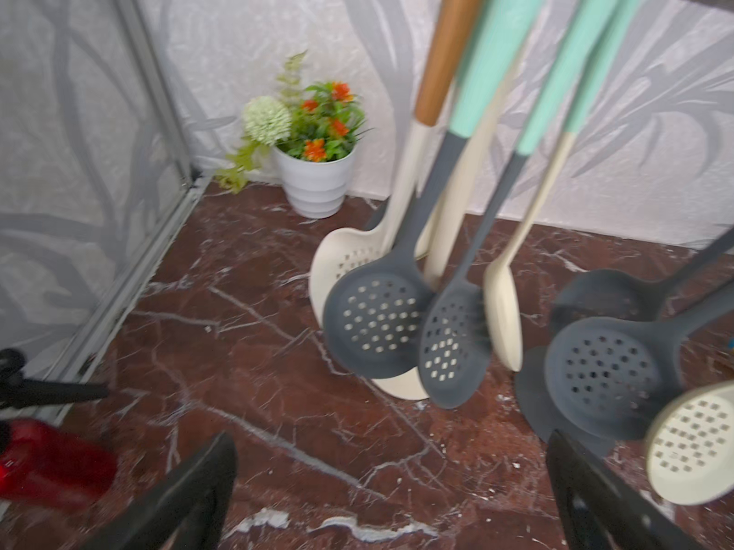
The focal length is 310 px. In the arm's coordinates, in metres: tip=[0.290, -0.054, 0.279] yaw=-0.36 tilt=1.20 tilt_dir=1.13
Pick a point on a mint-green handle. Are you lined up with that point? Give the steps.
Mint-green handle: pixel (500, 33)
Spot straight below the gripper: (339, 526)
Offset right in the image ≈ 0.032 m
Offset up in the image ≈ 0.130 m
Image right, in the arm's axes = (cos(yaw), sin(yaw)) = (cos(-0.36), sin(-0.36)) = (0.936, -0.352)
Image up, in the arm's axes = (-sin(yaw), cos(yaw)) = (0.352, 0.936)
Move = offset right × image right + offset up × image up = 0.032 × (0.936, -0.352) + 0.130 × (0.352, 0.936) = (0.076, 0.110) m
Target = tip + move = (0.290, -0.054) + (0.076, 0.110) = (0.366, 0.056) m
Distance to move = √(0.076² + 0.110²) = 0.134 m
Lined up (within 0.02 m)? 0.134 ≥ 0.02, so no
